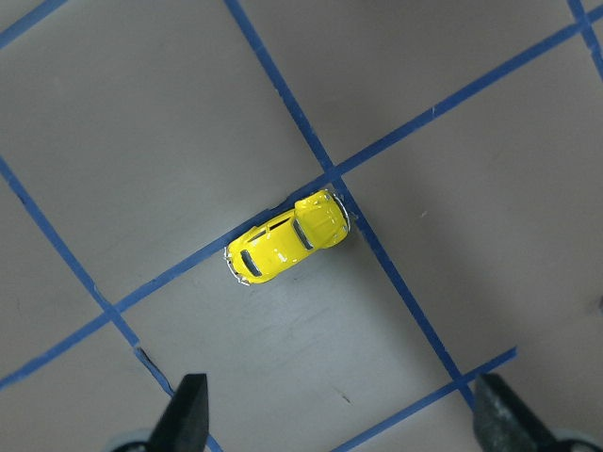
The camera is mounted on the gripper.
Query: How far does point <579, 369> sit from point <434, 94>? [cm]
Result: 30.3
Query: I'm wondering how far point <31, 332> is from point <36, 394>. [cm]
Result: 6.4
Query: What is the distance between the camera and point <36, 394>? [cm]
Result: 42.2
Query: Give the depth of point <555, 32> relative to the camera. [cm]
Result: 36.3
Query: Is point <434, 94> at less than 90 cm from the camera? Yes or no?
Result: yes
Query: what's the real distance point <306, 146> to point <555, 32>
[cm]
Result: 22.8
